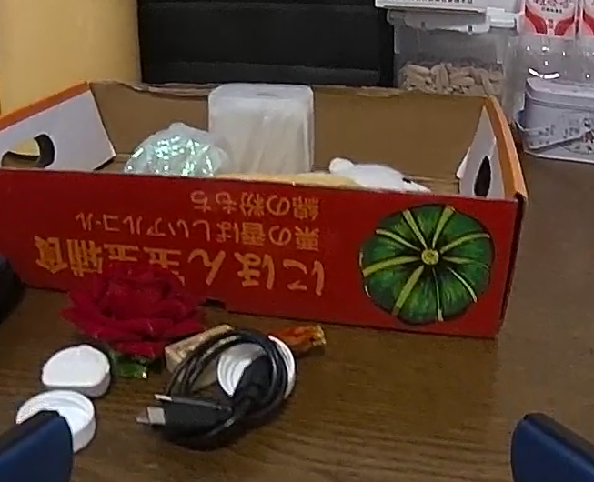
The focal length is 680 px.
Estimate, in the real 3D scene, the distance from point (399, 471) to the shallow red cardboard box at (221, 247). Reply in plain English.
The vector from point (399, 471) to the shallow red cardboard box at (221, 247) has a length of 135 mm.
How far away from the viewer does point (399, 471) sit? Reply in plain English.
The camera's distance to point (399, 471) comes out to 227 mm.
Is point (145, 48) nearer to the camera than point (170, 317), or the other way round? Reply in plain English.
The nearer to the camera, of point (170, 317) and point (145, 48), is point (170, 317).
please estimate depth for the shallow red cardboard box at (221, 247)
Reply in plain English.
By my estimate, the shallow red cardboard box at (221, 247) is 312 mm from the camera.
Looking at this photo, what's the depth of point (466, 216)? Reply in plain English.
The scene depth at point (466, 216) is 280 mm.
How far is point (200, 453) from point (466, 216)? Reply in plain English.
Point (200, 453) and point (466, 216) are 145 mm apart.
